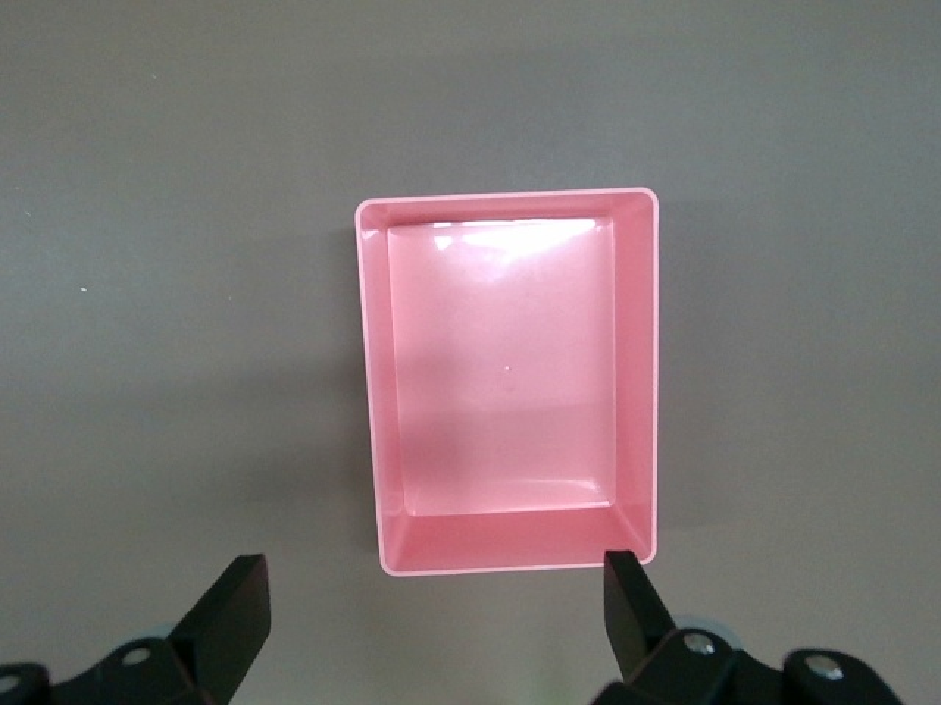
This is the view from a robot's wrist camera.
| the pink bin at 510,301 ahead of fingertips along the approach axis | 0.40 m. |
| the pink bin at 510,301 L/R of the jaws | Right. |
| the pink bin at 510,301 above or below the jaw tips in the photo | Above. |
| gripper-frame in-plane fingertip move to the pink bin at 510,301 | Right 0.05 m / up 0.07 m. |
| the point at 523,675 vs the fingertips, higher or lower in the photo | Lower. |
